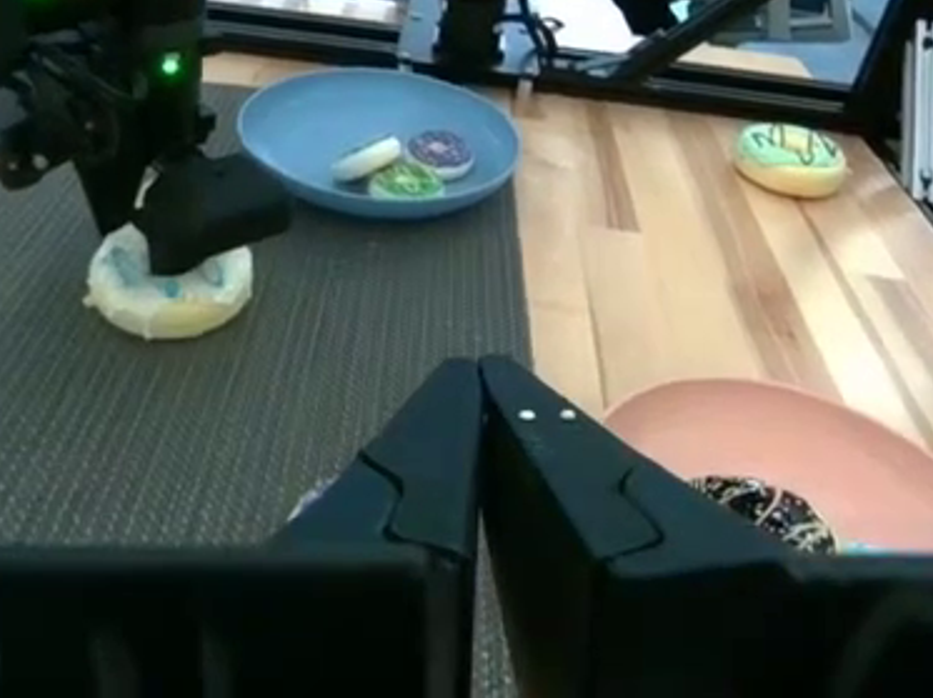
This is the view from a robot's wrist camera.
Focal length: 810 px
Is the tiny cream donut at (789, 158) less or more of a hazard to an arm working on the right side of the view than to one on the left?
More.
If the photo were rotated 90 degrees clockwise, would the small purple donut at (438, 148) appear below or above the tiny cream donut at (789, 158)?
Above.
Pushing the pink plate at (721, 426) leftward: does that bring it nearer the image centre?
Yes.
